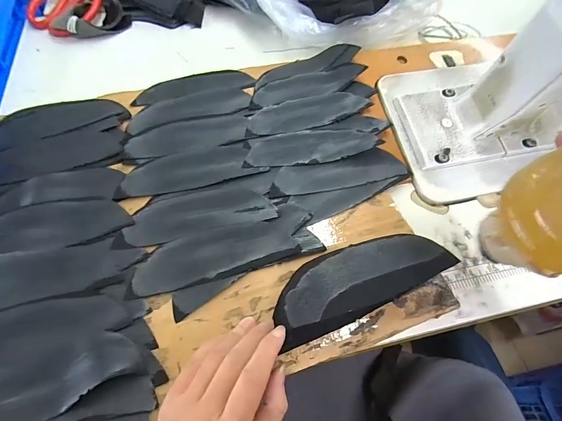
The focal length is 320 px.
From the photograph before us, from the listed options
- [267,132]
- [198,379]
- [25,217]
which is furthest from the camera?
[267,132]

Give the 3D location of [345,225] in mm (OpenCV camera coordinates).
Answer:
(64, 15, 317)

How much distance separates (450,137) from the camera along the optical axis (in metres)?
0.359

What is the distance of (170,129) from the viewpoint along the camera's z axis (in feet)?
1.230

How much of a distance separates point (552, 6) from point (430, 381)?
18.07 inches

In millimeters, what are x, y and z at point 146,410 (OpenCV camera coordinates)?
(-96, 144, 239)

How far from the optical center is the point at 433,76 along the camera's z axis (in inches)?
15.51

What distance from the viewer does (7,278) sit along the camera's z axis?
278 mm

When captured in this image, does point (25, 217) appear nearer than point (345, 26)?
Yes

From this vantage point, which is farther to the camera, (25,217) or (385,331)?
(25,217)

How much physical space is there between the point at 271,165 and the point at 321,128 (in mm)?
79

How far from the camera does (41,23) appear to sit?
480 mm

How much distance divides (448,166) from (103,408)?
1.256 ft

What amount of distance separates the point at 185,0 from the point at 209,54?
0.352ft

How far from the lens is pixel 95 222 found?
30.7 cm

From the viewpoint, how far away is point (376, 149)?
35.7cm

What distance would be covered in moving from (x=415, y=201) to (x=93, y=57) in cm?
45.7

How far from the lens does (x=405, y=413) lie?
1.410ft

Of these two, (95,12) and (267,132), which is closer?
(267,132)

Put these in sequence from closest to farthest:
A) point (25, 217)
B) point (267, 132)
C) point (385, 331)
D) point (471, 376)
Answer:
point (385, 331)
point (25, 217)
point (267, 132)
point (471, 376)

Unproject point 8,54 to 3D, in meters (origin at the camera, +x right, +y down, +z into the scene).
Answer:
(-0.358, -0.206, 0.446)

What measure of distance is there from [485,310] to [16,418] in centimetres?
37.1

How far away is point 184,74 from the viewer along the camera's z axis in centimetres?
43.6
